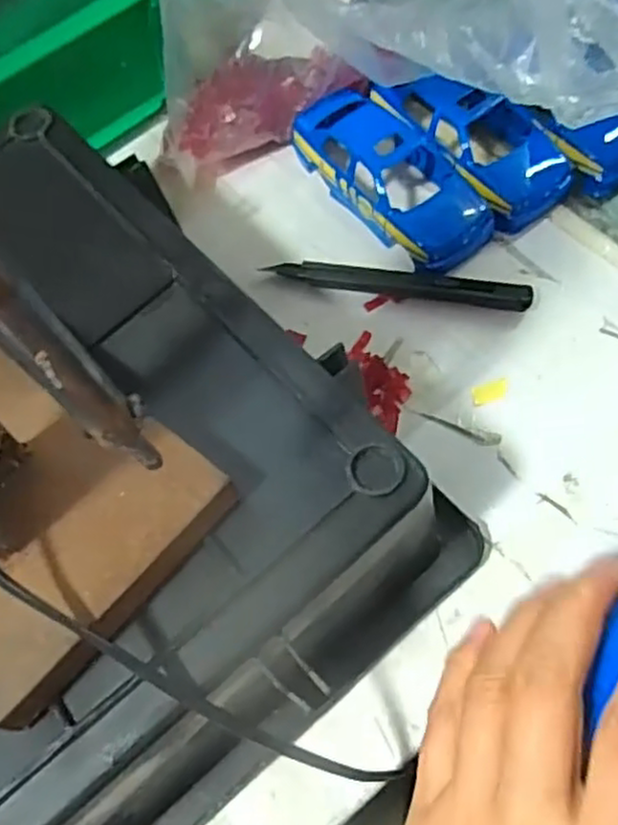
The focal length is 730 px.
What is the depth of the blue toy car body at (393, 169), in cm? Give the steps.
Edge pixels: (311, 107), (476, 254)
Real size across the line of sight ≈ 12.3 cm
Size in the image = sqrt((476 - 311)^2 + (254 - 107)^2) = 221 px
Distance from the camera = focal length * real size / size in the image = 730 * 12.3 / 221 = 40.6 cm
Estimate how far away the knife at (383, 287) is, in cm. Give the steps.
Edge pixels: (261, 270), (534, 299)
Real size across the line of sight ≈ 14.9 cm
Size in the image = sqrt((534 - 261)^2 + (299 - 270)^2) = 275 px
Distance from the camera = focal length * real size / size in the image = 730 * 14.9 / 275 = 39.6 cm
